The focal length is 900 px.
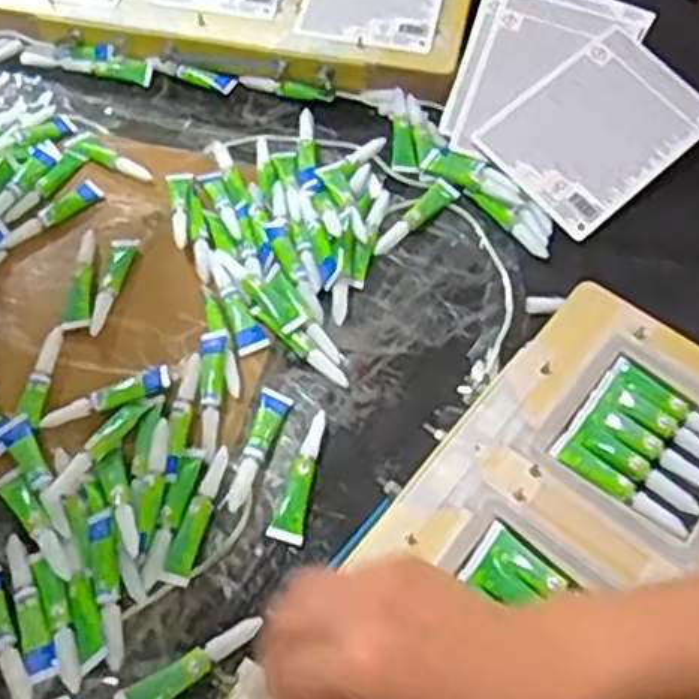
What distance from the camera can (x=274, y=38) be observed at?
0.71 m

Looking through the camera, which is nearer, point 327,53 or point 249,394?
point 249,394

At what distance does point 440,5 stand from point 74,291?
1.237ft

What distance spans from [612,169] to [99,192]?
0.39 meters

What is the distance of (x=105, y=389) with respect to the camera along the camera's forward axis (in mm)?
573

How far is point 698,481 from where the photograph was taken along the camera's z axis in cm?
52.9

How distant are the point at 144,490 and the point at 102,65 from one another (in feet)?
1.28

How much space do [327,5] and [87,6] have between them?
0.670ft

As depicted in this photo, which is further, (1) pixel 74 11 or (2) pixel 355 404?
(1) pixel 74 11

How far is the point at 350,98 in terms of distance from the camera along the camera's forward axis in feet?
2.37

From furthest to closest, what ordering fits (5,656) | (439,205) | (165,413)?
(439,205)
(165,413)
(5,656)

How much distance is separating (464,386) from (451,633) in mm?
202

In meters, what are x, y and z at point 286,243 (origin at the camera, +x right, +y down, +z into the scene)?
(-0.044, -0.076, 0.626)

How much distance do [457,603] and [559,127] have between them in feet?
1.28

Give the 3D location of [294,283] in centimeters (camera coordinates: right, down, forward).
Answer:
(-3.8, -4.6, 61.6)

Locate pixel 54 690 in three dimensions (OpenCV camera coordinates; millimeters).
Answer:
(-154, 175, 496)

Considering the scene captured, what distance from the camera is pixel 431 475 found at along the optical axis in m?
0.52

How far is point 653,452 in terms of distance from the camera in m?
0.54

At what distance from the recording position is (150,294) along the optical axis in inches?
24.24

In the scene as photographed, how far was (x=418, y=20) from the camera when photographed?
71.4cm

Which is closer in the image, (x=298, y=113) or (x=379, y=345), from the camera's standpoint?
(x=379, y=345)

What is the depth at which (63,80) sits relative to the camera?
0.74m

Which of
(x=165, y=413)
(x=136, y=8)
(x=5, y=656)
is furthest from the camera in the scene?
(x=136, y=8)
